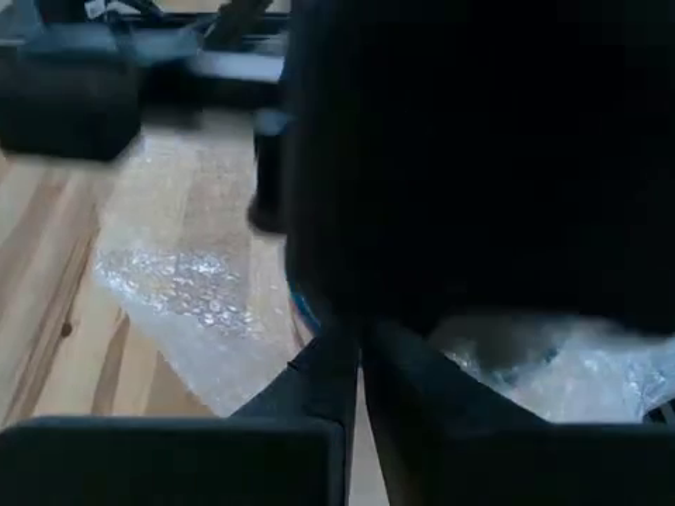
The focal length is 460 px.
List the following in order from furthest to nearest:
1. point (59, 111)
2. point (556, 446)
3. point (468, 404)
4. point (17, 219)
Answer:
1. point (17, 219)
2. point (59, 111)
3. point (468, 404)
4. point (556, 446)

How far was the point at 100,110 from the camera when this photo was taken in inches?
3.83

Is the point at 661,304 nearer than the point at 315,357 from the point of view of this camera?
No

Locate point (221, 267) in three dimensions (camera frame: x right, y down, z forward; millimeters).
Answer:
(-70, 9, 270)

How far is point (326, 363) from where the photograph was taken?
0.077 metres

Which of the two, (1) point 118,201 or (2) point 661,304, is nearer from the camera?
(2) point 661,304

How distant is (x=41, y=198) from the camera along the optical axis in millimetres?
300

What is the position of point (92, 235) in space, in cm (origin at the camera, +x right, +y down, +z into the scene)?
(-15.7, -1.1, 28.1)

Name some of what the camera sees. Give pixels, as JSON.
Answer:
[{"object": "bubble wrap", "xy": [477, 350]}]

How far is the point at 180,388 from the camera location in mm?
218

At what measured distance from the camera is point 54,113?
0.315 ft

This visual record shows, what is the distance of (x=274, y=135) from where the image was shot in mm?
108

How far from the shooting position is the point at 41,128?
0.318ft

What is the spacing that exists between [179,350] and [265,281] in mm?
62

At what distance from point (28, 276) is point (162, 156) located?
0.425 ft

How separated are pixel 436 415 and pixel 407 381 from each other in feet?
0.035

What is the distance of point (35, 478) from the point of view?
0.036m

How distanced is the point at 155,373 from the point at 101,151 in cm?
15.3
